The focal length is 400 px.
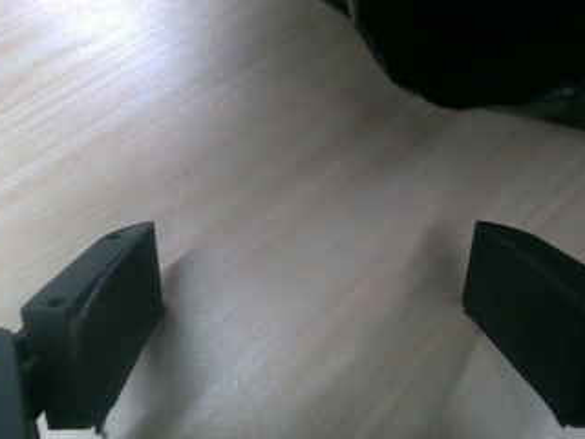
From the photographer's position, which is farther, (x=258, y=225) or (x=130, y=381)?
(x=258, y=225)

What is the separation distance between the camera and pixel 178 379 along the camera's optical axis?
9.5cm

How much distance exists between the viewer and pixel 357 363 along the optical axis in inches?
3.94

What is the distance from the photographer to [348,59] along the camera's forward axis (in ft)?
0.504

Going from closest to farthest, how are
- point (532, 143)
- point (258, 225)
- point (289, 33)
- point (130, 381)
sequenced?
point (130, 381) → point (258, 225) → point (532, 143) → point (289, 33)

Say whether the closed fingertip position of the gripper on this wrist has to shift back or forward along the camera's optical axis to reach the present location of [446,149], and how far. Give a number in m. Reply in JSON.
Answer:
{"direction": "forward", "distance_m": 0.021}

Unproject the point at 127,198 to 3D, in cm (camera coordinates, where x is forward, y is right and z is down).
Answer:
(11.9, -5.1, -0.6)

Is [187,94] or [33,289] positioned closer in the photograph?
[33,289]

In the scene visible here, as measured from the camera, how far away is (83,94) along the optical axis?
0.453 ft

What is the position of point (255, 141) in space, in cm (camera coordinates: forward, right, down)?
(13.2, -1.3, -2.6)

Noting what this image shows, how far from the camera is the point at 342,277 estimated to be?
0.363 ft

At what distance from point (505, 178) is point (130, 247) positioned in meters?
0.116

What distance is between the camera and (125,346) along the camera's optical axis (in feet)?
0.242

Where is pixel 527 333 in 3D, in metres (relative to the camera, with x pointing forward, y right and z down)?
(0.076, 0.044, 0.021)

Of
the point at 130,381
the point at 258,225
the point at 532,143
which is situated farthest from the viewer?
the point at 532,143

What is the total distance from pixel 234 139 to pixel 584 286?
10.1 centimetres

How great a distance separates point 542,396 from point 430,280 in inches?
1.67

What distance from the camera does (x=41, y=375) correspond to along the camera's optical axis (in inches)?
2.27

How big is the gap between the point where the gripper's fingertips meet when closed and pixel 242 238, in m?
0.019

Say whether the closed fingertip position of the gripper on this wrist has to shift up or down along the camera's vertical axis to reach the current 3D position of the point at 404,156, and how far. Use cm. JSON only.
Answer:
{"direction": "up", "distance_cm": 2.8}

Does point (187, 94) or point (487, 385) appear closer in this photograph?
point (487, 385)

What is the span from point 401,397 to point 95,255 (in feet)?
0.252

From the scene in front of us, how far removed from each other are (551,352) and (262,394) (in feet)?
0.200

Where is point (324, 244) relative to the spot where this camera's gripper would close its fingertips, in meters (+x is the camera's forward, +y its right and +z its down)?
(0.001, 0.005, 0.000)

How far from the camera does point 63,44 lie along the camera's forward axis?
0.492 feet

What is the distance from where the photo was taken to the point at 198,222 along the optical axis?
0.116 m
